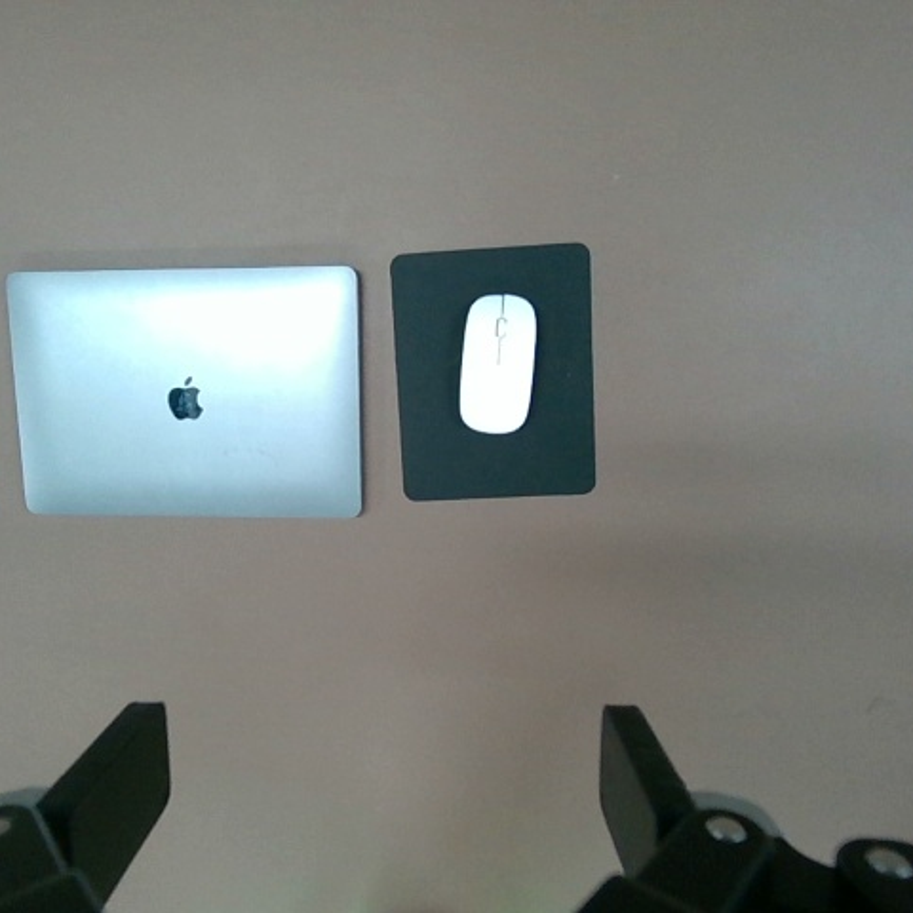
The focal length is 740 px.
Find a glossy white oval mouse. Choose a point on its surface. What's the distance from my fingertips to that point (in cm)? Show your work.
Where the fingertips would meet: at (383, 743), depth ~ 16.4 cm
Glossy white oval mouse: at (497, 362), depth ~ 60.0 cm
Forward = object depth - fingertip depth = 60.0 - 16.4 = 43.6 cm
Right of the fingertips ~ 6.5 cm
Down from the fingertips ~ -14.5 cm
Distance = sqrt(forward**2 + right**2 + down**2) = sqrt(43.6**2 + 6.5**2 + (-14.5)**2) = 46.4 cm
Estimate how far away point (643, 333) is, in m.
0.608
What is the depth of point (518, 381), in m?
0.604
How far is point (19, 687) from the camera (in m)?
0.690
